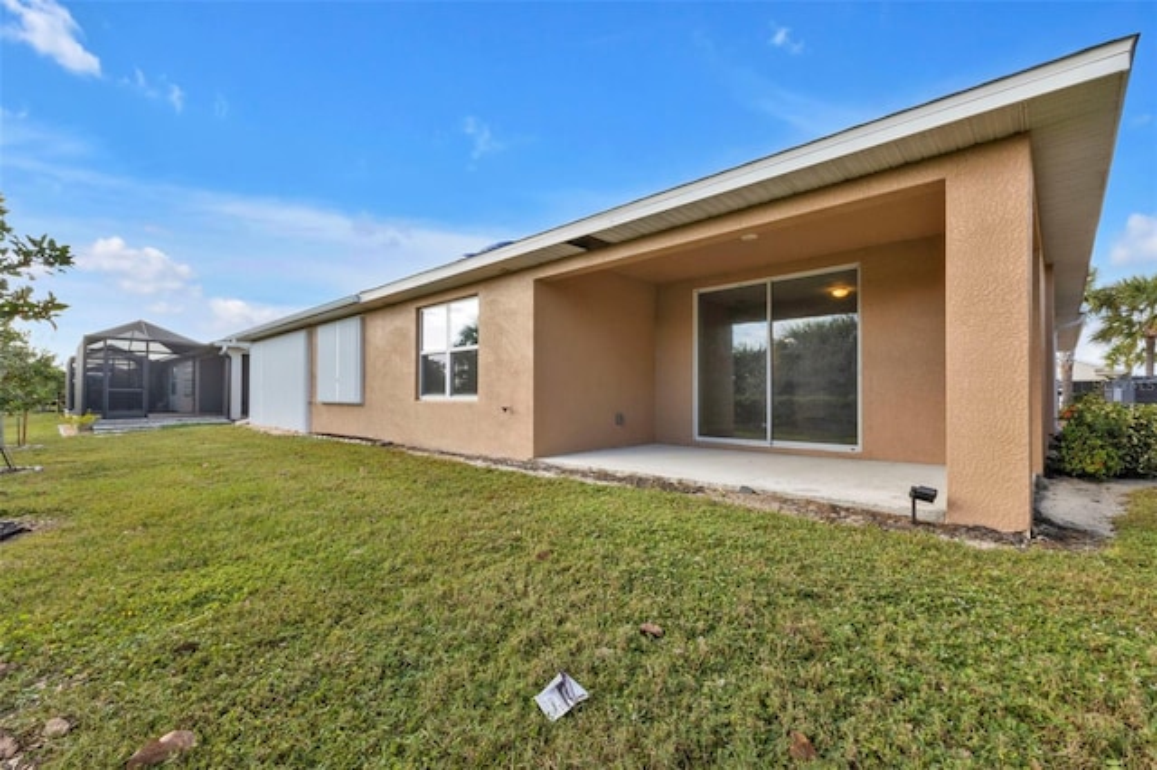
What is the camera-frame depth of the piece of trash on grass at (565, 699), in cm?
165.7
